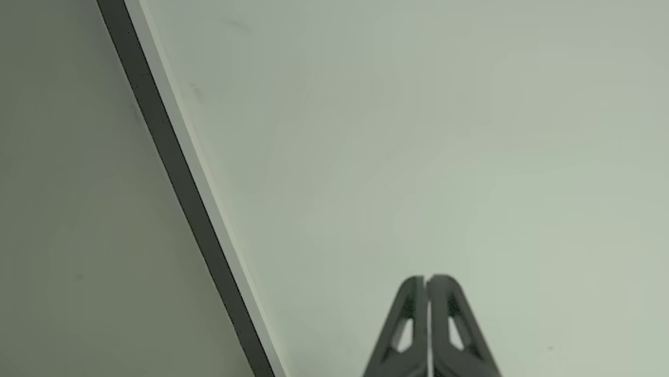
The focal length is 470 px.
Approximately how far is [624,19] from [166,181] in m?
0.702

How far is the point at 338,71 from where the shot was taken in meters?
0.670

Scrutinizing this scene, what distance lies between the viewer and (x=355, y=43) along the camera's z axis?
65.0cm

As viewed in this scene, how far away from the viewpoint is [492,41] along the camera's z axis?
1.983 feet

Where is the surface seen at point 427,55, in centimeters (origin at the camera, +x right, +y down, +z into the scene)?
(12.4, -17.6, 63.1)

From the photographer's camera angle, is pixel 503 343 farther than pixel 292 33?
Yes

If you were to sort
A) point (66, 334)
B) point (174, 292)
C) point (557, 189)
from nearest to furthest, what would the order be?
point (66, 334) → point (557, 189) → point (174, 292)

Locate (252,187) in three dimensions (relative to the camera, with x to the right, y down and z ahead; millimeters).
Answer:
(-126, 1, 770)

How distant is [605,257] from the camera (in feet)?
2.183

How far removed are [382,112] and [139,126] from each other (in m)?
0.365

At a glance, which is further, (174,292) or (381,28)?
(174,292)

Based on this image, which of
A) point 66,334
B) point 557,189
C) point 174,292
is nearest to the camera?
point 66,334

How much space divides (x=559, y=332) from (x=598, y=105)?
0.392 m

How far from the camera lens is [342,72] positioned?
2.192 ft

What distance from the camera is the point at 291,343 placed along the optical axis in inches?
34.63

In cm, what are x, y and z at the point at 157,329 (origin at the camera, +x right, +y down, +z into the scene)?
(-26.3, 21.1, 71.3)

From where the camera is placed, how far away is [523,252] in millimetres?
697

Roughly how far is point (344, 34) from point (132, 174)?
0.365 m

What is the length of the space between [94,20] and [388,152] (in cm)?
43.4

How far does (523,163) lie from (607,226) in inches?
6.68

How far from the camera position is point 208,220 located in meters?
0.807

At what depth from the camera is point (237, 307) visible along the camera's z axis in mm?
866
